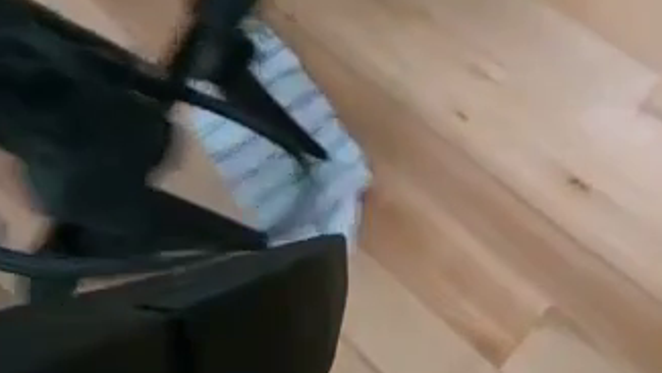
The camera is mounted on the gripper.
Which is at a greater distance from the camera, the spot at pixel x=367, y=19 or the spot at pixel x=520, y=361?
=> The spot at pixel x=367, y=19.
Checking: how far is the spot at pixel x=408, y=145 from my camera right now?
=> 38.4 centimeters.
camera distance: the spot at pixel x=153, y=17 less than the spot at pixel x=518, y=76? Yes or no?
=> No.
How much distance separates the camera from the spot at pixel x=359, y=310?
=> 37.9 centimeters.
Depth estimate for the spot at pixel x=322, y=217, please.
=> 38.6 centimeters.
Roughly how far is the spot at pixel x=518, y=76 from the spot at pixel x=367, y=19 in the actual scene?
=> 10.3 centimeters.
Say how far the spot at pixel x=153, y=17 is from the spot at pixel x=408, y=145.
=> 21.0 centimeters.
